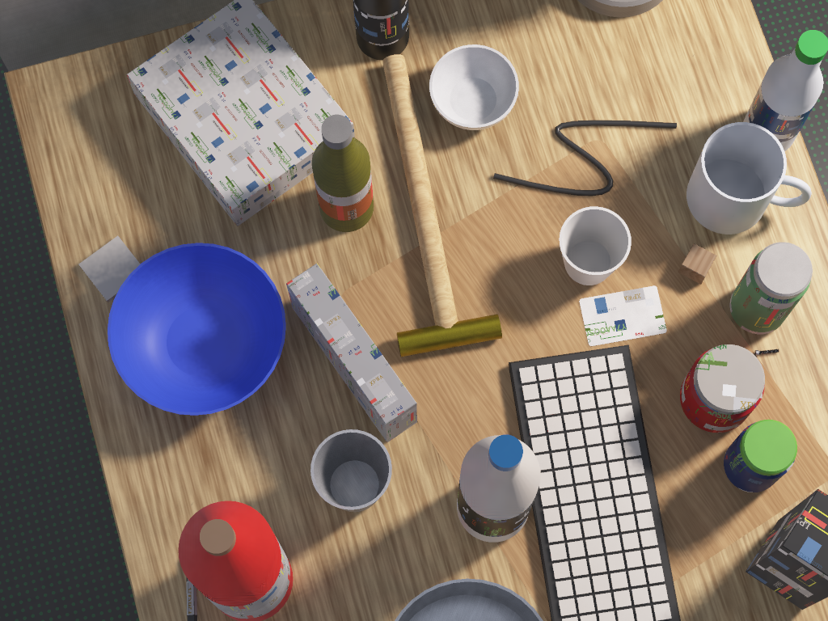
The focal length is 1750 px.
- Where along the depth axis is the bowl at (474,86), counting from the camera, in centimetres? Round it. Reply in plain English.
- In this image, the depth of the bowl at (474,86) is roughly 196 centimeters.
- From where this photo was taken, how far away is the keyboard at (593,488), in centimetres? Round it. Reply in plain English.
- The keyboard at (593,488) is at a depth of 183 centimeters.
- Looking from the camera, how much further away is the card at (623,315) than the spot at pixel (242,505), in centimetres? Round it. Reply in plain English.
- The extra depth of the card at (623,315) over the spot at pixel (242,505) is 29 centimeters.
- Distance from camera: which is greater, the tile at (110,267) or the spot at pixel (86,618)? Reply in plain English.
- Between the tile at (110,267) and the spot at pixel (86,618), the greater distance from the camera belongs to the spot at pixel (86,618).
